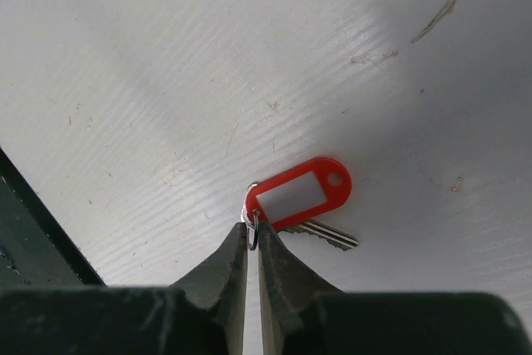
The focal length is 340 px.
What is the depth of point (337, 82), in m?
0.120
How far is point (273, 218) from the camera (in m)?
0.149
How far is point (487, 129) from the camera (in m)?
0.107
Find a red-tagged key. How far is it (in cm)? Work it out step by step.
Position in the image: (308, 190)
Edge pixels: (288, 170), (308, 219)
Span in pixels = √((308 − 288)² + (219 − 170)²) = 53 px
True span ≈ 2.2 cm
Depth = focal length × true span / span in pixels = 340 × 2.2 / 53 = 14.1 cm
